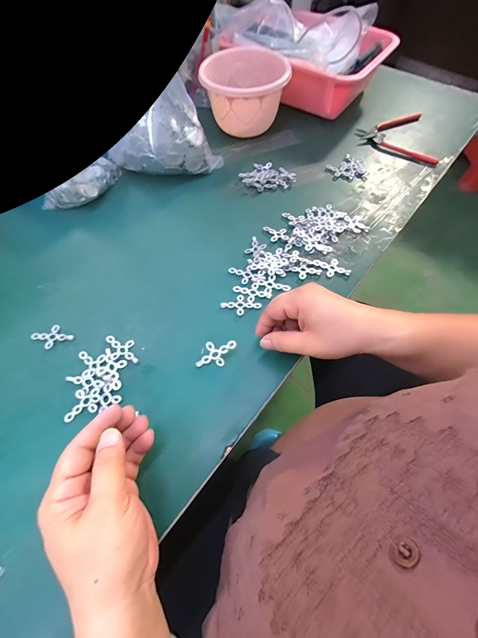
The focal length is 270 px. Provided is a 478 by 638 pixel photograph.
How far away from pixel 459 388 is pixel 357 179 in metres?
0.383

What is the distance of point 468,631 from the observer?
0.344 feet

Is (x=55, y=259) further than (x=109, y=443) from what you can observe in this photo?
Yes

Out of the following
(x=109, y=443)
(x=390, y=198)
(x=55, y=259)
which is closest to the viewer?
(x=109, y=443)

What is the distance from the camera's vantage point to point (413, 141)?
0.488 meters

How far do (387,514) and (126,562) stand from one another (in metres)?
0.153

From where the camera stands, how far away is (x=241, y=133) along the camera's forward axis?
48.6cm

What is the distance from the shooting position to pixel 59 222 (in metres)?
0.414

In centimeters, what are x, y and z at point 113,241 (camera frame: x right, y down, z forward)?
(-17.7, -11.0, 38.7)

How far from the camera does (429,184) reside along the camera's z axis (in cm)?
43.6

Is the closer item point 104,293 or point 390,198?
point 104,293

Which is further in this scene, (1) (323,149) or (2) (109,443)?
(1) (323,149)

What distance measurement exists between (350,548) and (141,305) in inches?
11.73

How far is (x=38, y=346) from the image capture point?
1.041 ft

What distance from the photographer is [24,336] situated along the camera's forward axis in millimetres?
323

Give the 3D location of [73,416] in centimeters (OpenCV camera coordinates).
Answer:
(-17.0, 9.9, 28.0)

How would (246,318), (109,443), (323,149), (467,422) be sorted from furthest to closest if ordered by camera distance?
1. (323,149)
2. (246,318)
3. (109,443)
4. (467,422)

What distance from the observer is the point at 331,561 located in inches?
5.68

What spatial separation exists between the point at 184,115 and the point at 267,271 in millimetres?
264

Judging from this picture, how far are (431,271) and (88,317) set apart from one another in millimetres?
1392

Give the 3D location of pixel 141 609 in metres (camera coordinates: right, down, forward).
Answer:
(-0.060, 0.179, 0.168)

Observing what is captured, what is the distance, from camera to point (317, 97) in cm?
48.5

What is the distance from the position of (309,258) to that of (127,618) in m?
0.369
